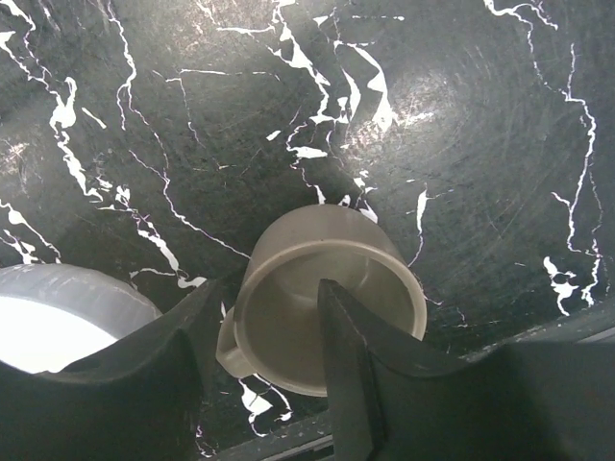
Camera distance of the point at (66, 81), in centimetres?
approx. 15.8 centimetres
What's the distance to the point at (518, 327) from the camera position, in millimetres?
approx. 216 millimetres
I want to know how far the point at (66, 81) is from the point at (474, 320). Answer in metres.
approx. 0.214 metres
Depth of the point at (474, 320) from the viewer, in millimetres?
approx. 213 millimetres
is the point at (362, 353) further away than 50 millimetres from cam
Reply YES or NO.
YES
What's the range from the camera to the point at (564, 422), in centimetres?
approx. 3.3 centimetres
